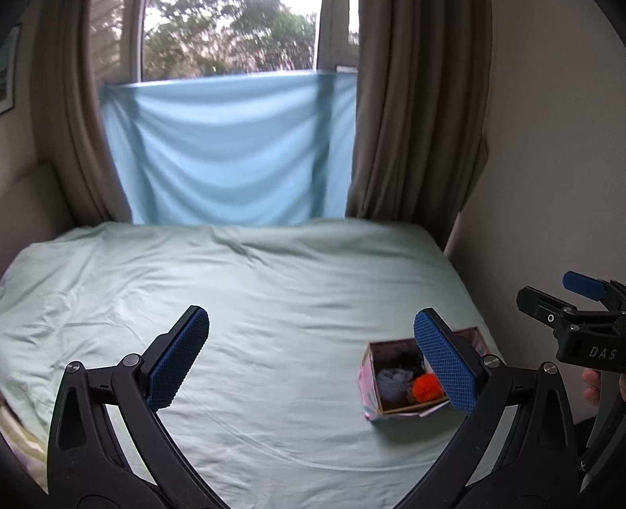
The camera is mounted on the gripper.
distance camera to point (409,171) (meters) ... 0.90
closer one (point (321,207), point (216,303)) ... point (216,303)
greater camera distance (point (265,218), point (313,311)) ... point (265,218)
